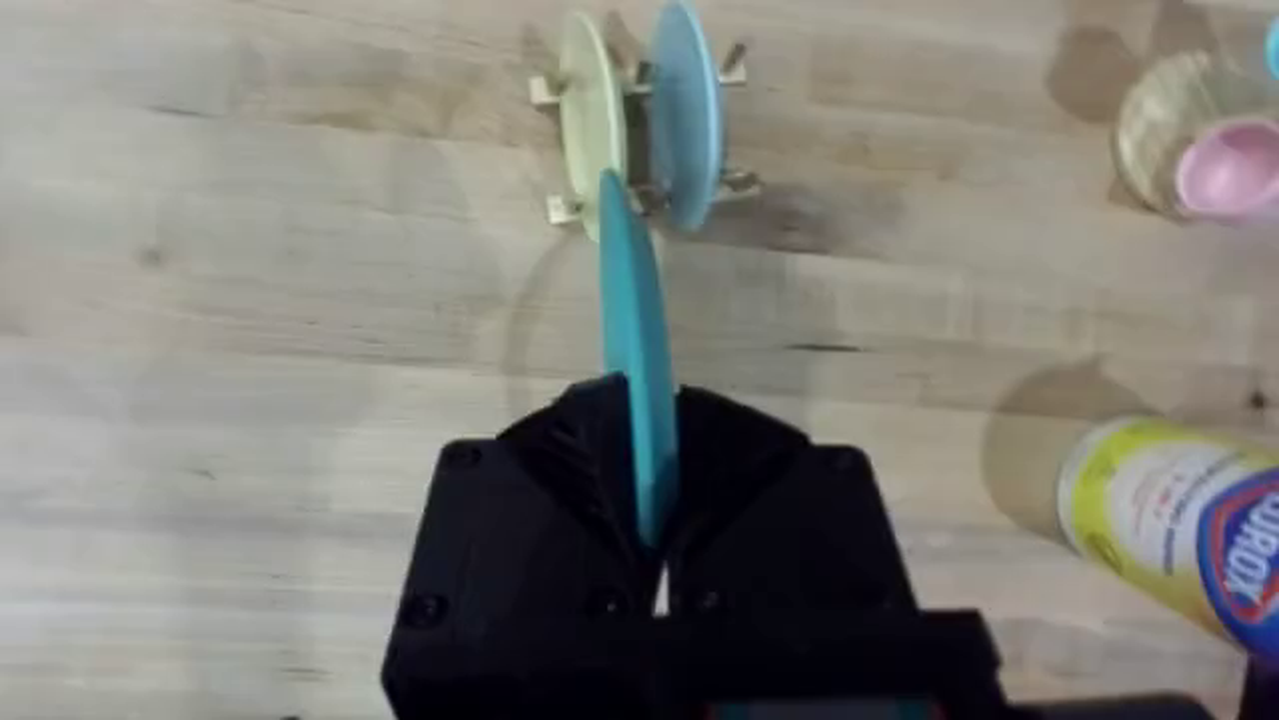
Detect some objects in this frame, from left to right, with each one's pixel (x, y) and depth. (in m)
round wooden object: [594, 143]; 0.372 m
light blue plate: [686, 117]; 0.368 m
yellow Clorox wipes canister: [1190, 519]; 0.387 m
pink cup: [1232, 171]; 0.429 m

